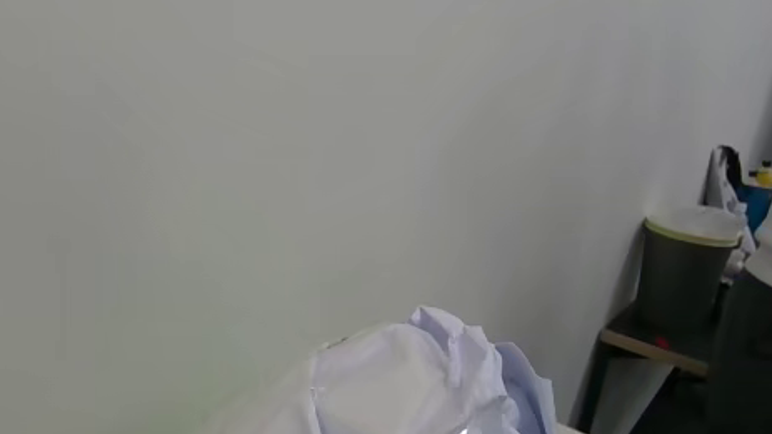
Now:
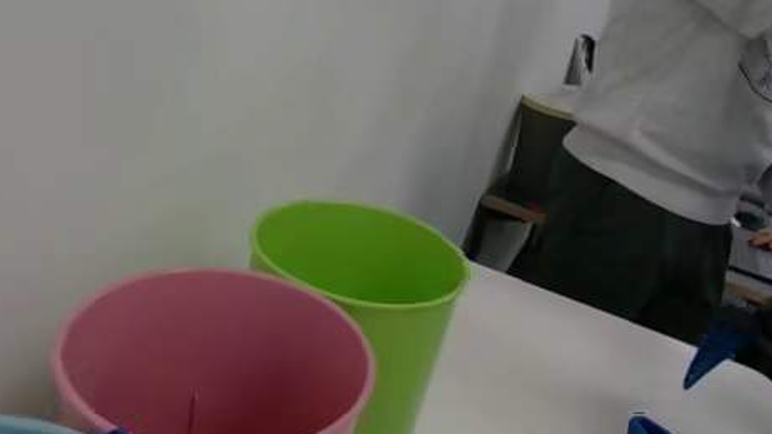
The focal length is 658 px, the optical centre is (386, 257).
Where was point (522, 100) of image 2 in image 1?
[645, 224]
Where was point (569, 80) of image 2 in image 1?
[706, 200]
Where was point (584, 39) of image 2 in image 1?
[723, 150]
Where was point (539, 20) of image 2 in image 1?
[657, 139]
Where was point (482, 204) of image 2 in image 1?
[602, 340]
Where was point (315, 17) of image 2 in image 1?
[334, 171]
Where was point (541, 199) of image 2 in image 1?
[673, 334]
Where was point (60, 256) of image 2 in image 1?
out of view
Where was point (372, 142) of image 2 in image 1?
[433, 293]
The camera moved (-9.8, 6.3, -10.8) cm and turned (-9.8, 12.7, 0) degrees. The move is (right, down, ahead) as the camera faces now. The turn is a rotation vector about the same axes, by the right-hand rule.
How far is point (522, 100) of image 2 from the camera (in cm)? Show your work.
Match in image 1: (645, 224)
Lens distortion: small
Without the rotation = (645, 224) rotated by (9.8, -12.7, 0) degrees = (491, 114)
Disparity in x = 491 - 522 = -31 px
Pixels from centre = 491 - 386 = 105 px
Depth = (focal length · move right - pixels from centre · move ahead) / disparity = (658 · (-9.8) - 105 · (-10.8)) / (-31) = (-6448.4 - (-1134)) / (-31) = -5314.4 / (-31) = 171.4 cm
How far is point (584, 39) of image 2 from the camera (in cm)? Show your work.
Match in image 1: (723, 150)
Lens distortion: small
Without the rotation = (723, 150) rotated by (9.8, -12.7, 0) degrees = (565, 44)
Disparity in x = 565 - 584 = -19 px
Pixels from centre = 565 - 386 = 179 px
Depth = (focal length · move right - pixels from centre · move ahead) / disparity = (658 · (-9.8) - 179 · (-10.8)) / (-19) = (-6448.4 - (-1933.2)) / (-19) = -4515.2 / (-19) = 237.6 cm
